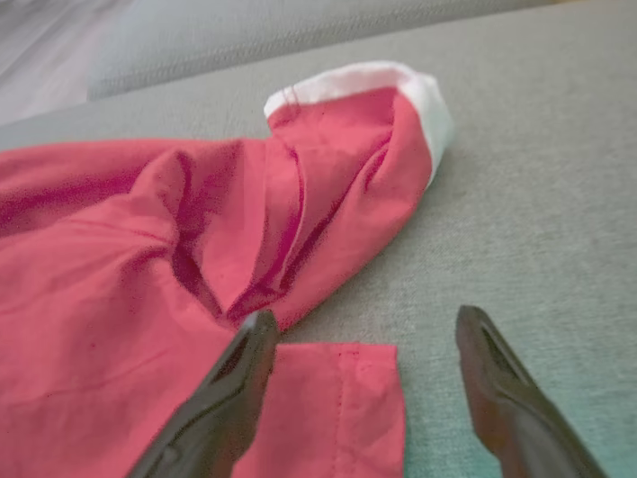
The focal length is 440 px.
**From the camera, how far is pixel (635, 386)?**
0.118 metres

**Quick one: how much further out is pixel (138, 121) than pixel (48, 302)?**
0.173 metres

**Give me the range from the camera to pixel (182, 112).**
0.322 metres

